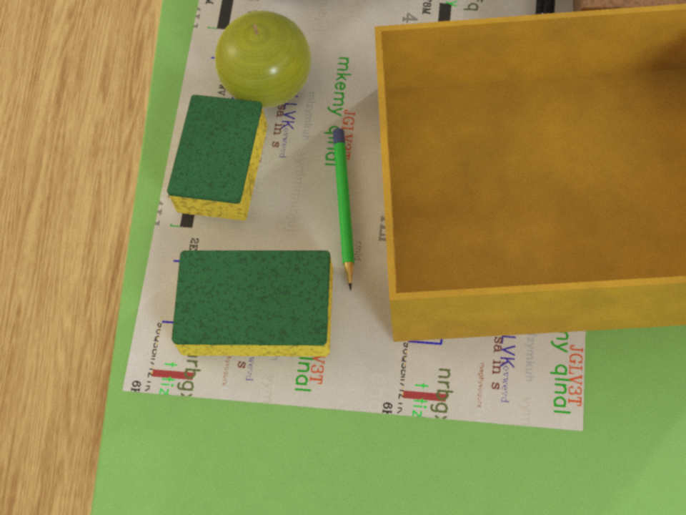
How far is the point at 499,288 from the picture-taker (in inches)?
30.09

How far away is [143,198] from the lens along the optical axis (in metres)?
0.912

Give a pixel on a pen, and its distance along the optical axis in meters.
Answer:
(344, 203), 0.885 meters

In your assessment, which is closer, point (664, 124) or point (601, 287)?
point (601, 287)

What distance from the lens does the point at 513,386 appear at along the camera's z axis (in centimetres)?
82.4

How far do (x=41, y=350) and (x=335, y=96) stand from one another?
2.987 ft

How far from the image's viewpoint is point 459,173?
89.5 cm

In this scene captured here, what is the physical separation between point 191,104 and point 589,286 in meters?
0.352

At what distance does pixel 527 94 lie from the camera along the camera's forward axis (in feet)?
3.016

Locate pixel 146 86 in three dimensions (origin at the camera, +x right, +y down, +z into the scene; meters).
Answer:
(-0.327, -0.284, 1.857)

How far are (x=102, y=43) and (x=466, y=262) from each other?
1.209 m

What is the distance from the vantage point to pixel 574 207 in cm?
87.5

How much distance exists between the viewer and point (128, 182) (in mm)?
1786

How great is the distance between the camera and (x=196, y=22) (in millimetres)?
977

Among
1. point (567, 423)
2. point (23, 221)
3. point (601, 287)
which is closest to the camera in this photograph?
point (601, 287)

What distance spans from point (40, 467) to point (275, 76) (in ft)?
3.060

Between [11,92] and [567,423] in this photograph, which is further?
[11,92]

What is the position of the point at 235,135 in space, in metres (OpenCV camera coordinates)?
(-0.085, -0.096, 0.885)
